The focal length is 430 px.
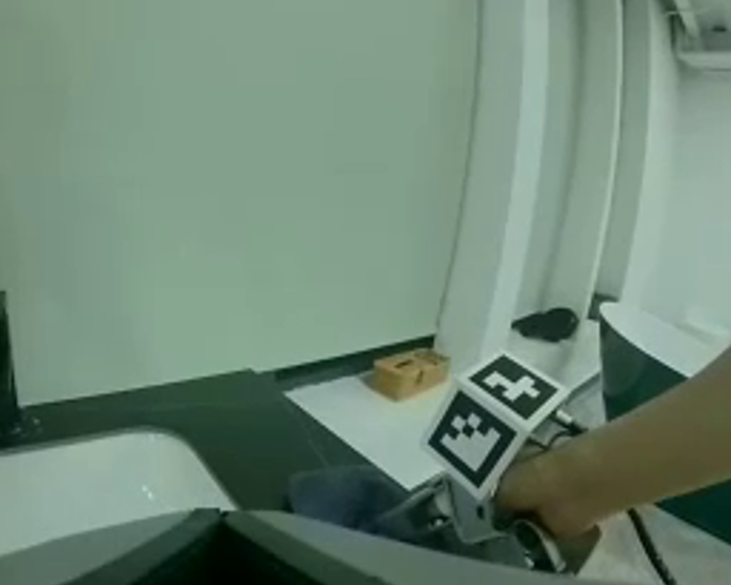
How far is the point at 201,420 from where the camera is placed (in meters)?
0.52

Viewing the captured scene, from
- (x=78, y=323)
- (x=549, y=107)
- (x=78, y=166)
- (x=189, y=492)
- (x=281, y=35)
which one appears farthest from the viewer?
(x=549, y=107)

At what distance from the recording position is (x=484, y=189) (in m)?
1.47

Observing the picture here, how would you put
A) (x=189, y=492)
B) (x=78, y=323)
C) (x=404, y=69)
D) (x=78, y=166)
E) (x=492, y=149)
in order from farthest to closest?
(x=492, y=149)
(x=404, y=69)
(x=78, y=323)
(x=78, y=166)
(x=189, y=492)

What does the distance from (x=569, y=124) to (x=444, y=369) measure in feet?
4.59

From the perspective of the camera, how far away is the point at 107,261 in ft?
2.49

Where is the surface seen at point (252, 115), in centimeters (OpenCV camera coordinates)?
(-23.2, -40.0, 90.3)

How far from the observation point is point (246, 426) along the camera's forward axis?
531mm

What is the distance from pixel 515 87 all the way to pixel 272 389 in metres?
1.24

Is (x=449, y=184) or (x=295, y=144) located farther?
(x=449, y=184)

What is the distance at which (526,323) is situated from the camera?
2.19 meters

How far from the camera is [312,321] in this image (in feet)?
3.93

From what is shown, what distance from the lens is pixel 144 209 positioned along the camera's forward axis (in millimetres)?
787

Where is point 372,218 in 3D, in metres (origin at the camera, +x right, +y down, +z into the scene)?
(0.024, -0.209, 1.246)

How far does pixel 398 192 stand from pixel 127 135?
790 mm

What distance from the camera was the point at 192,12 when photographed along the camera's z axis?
741mm

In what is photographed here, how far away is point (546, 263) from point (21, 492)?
7.517 ft

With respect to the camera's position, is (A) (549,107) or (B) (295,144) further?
(A) (549,107)

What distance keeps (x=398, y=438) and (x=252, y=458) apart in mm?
798

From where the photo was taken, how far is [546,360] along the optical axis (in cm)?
207.5

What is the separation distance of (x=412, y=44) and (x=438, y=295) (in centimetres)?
81.5

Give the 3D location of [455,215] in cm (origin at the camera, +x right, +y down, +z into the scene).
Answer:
(30.7, -25.7, 151.2)

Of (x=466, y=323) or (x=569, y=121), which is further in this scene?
(x=569, y=121)
